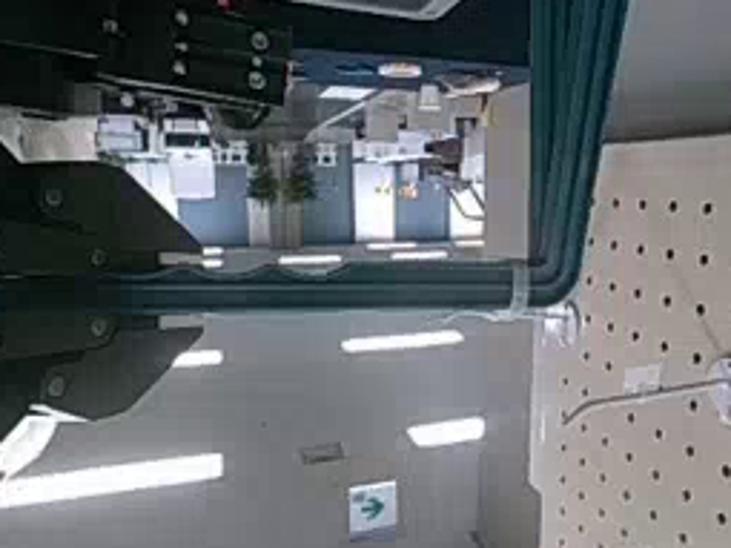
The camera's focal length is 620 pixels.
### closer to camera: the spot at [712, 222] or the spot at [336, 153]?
the spot at [712, 222]

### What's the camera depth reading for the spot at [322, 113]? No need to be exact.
6.5 m

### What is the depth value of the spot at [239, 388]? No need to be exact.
4.3 m

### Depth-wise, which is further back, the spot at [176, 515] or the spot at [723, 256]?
the spot at [176, 515]

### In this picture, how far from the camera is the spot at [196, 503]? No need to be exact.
3.3 m

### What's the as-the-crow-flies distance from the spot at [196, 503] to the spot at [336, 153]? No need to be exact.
4.1 m

